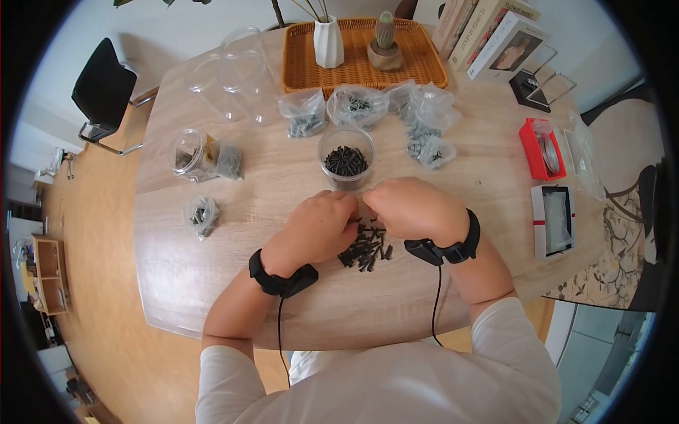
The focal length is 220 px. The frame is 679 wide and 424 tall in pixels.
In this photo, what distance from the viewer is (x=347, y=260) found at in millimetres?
369

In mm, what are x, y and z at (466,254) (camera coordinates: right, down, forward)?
(159, 53, 233)

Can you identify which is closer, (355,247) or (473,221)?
(473,221)

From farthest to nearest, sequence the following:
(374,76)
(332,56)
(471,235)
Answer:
1. (374,76)
2. (332,56)
3. (471,235)

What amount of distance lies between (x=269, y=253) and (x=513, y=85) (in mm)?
728

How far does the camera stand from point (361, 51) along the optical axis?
15.80 inches

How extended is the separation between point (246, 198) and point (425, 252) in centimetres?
32.5

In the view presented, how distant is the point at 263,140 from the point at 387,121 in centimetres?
24.6

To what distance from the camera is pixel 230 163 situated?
37.3cm

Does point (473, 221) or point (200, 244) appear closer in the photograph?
point (473, 221)

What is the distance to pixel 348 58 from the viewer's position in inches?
15.83

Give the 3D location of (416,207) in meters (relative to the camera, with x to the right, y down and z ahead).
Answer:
(0.092, -0.005, 0.244)

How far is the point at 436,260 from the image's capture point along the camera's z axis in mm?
292

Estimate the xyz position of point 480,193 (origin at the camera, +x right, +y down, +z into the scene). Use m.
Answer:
(0.288, -0.038, 0.370)

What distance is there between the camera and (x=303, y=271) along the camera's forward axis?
31.3cm

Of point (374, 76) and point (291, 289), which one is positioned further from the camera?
point (374, 76)

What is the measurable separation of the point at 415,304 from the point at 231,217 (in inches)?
15.21

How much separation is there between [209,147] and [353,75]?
1.076 ft

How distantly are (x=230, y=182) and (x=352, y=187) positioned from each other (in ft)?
0.79

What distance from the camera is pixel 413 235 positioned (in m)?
0.26

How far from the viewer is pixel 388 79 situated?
39.6 cm

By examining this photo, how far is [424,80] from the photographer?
396mm

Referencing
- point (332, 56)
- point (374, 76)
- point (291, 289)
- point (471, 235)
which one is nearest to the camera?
point (471, 235)
